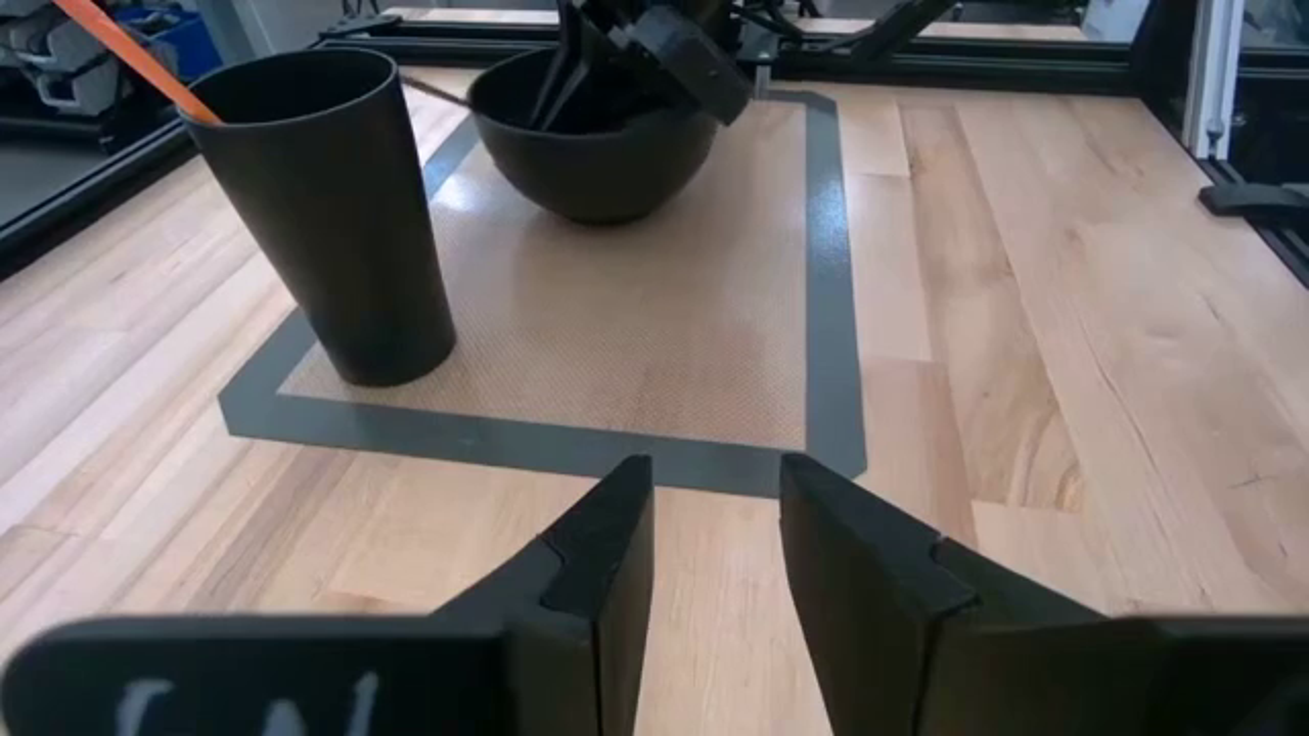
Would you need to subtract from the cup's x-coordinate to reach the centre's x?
No.
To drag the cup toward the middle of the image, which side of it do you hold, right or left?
Right.
